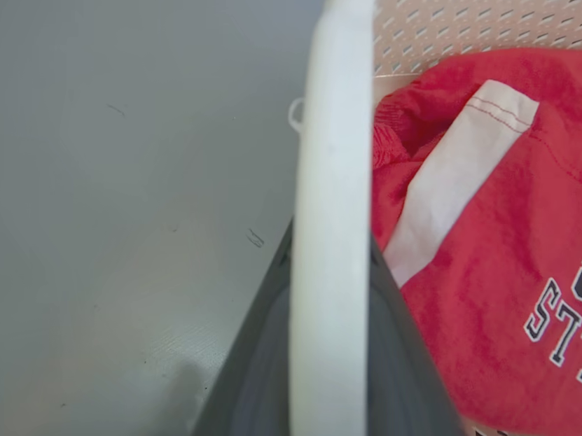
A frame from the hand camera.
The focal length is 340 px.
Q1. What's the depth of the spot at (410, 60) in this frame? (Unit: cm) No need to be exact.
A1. 15 cm.

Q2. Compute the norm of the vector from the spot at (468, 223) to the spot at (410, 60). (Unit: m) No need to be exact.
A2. 0.08 m.

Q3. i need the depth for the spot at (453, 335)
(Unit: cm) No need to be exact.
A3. 13 cm.

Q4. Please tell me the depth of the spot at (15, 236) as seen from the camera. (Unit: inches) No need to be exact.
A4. 8 in.

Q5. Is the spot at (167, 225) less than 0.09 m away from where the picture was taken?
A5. No.

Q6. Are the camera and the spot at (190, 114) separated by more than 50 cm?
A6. No.

